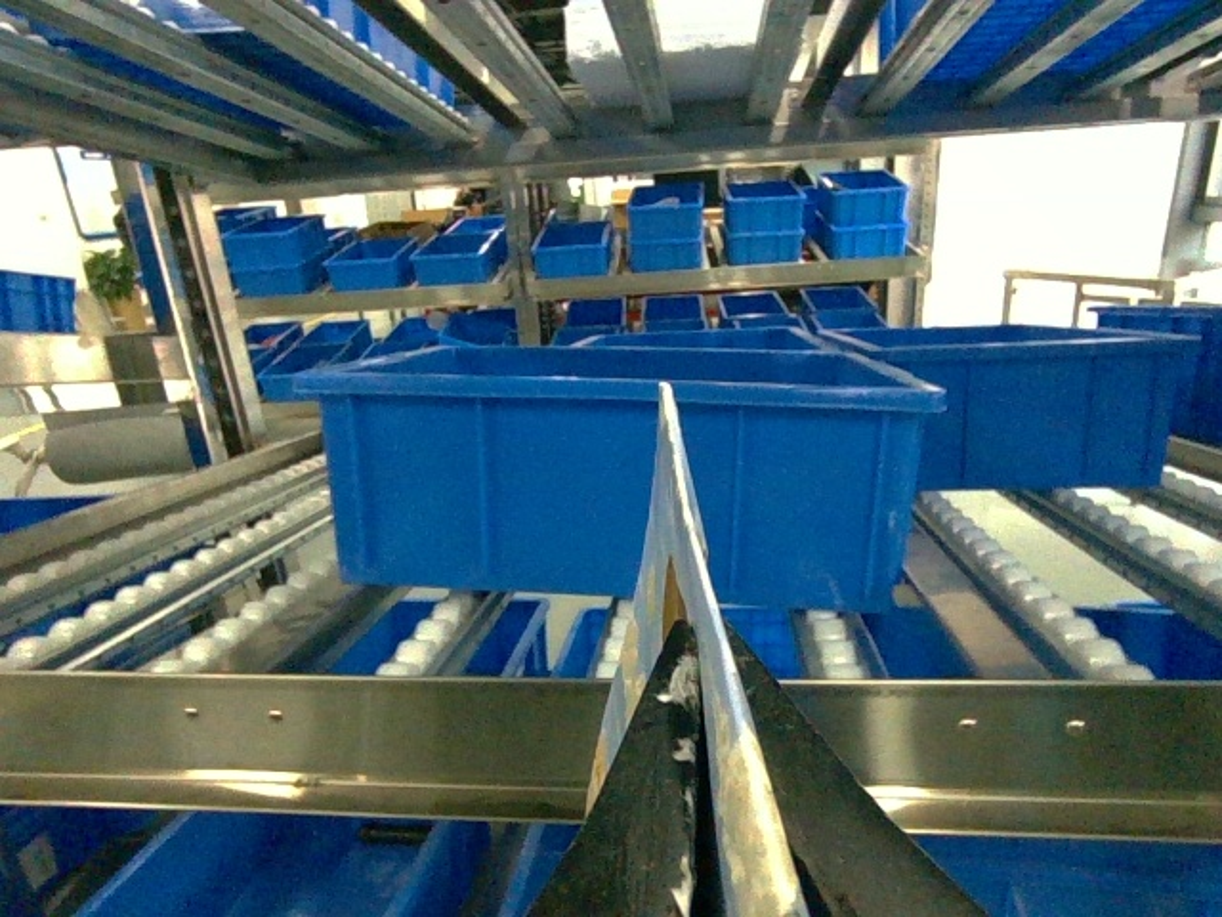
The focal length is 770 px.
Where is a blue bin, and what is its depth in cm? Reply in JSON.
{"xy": [799, 511], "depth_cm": 57.3}
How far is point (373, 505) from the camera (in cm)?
62.3
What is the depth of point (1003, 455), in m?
0.828
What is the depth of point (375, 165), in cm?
123.7
